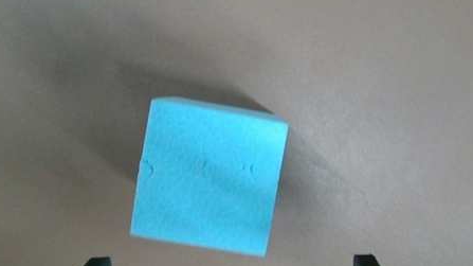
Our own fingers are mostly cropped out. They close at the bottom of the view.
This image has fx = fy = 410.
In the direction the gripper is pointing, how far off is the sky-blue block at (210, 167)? 1.3 cm ahead.
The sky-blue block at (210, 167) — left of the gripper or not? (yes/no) yes
